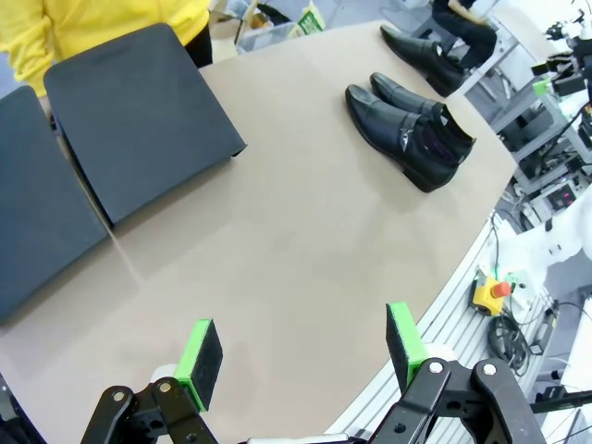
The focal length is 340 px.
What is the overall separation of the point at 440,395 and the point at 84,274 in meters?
0.441

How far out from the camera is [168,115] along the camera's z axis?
415mm

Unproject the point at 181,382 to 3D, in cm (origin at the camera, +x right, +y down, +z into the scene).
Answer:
(-3.9, 5.2, 9.9)

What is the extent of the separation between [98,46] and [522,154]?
8.763ft

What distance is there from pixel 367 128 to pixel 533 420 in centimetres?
61.4

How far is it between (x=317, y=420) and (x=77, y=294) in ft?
1.209

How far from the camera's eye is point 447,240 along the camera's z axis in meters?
0.618

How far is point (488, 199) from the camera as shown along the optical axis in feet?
2.355

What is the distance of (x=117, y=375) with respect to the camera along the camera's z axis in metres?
0.352

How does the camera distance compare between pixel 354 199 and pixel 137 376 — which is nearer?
pixel 137 376

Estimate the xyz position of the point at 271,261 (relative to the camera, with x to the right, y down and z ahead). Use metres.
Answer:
(-0.037, 0.049, 0.480)

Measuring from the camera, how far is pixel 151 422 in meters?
0.089

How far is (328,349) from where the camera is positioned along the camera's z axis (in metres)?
0.462

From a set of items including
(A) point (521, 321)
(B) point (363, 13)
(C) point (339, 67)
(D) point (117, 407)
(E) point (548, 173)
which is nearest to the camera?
(D) point (117, 407)

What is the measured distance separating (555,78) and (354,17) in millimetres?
2447

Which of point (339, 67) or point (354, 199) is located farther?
point (339, 67)

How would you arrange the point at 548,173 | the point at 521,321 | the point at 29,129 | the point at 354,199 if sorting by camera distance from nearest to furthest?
the point at 29,129 → the point at 354,199 → the point at 521,321 → the point at 548,173

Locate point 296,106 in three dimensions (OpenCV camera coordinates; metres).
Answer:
(-0.002, -0.226, 0.606)

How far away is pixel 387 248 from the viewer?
1.836 feet

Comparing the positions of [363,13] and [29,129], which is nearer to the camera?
[29,129]

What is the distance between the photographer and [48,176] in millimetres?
323

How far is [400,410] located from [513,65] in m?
3.702

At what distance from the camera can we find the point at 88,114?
1.176ft
